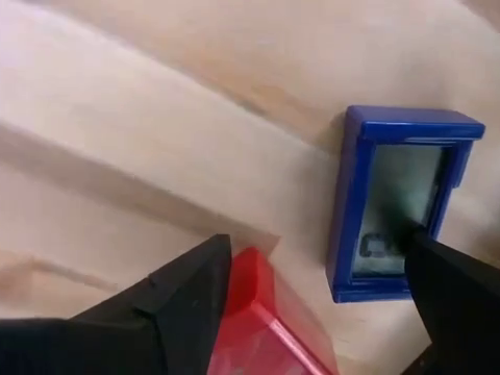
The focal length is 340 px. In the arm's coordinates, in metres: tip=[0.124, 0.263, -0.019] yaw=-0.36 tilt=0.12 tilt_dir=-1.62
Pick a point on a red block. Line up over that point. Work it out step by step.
Red block: pixel (263, 328)
Where the gripper would land: (323, 240)
Gap right in the image: about -0.020 m
Gap up in the image: about -0.017 m
Image right, in the arm's axes = (cos(yaw), sin(yaw)) = (cos(-0.36), sin(-0.36)) = (0.936, -0.352)
Image up, in the arm's axes = (-sin(yaw), cos(yaw)) = (0.352, 0.936)
Move = gap right * image right + gap up * image up = -0.020 * (0.936, -0.352) + (-0.017) * (0.352, 0.936) = (-0.025, -0.009) m
New position = tip + move = (0.124, 0.263) + (-0.025, -0.009) = (0.099, 0.254) m
Length of the move = sqrt((-0.025)^2 + (-0.009)^2) = 0.027 m
Already lined up (within 0.02 m)? 0.027 >= 0.02, so no
